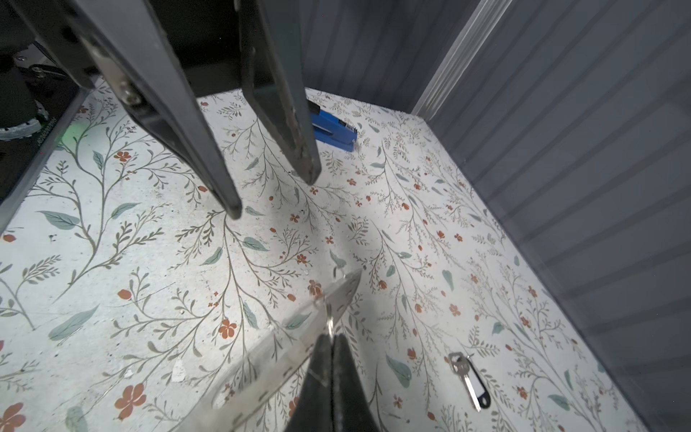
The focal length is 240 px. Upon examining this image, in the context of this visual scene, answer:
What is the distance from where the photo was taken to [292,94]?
92 mm

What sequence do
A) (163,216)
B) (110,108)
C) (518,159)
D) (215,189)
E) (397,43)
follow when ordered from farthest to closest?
(397,43) > (518,159) > (110,108) > (163,216) > (215,189)

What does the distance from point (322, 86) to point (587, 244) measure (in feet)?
2.053

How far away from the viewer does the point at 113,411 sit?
170 millimetres

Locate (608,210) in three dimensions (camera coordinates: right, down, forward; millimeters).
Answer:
(455, 0, 399)

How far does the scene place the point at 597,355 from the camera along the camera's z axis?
40.1 cm

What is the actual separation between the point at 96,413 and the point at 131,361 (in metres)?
0.031

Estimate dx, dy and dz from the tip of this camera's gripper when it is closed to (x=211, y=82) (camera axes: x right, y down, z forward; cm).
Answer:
(-6.2, -11.3, 3.2)

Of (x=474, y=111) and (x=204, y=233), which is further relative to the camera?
(x=474, y=111)

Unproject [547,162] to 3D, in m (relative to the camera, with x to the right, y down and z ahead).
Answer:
(0.424, -0.088, 0.477)

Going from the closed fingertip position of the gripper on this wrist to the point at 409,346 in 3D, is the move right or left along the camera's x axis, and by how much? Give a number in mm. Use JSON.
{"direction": "right", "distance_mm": 88}

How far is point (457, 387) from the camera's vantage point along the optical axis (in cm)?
26.8

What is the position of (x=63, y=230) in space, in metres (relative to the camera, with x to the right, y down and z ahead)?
(-0.248, 0.018, 0.224)

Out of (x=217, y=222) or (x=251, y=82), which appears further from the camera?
(x=217, y=222)

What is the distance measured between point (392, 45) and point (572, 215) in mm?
510

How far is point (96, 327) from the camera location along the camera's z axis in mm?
193

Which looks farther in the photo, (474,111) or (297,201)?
(474,111)

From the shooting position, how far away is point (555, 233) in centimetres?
46.1

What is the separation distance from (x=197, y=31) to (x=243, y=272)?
20.8cm

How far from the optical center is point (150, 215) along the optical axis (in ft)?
0.855

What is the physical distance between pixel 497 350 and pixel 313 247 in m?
0.272

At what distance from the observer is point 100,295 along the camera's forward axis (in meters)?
0.206

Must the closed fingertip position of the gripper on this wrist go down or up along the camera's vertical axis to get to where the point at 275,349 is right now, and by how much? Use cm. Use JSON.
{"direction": "down", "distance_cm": 7.2}

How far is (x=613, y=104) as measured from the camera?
39.8 centimetres

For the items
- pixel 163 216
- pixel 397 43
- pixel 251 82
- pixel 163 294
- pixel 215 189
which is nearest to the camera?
pixel 215 189

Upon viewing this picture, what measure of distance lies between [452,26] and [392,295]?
640 mm

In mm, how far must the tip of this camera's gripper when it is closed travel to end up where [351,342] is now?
183
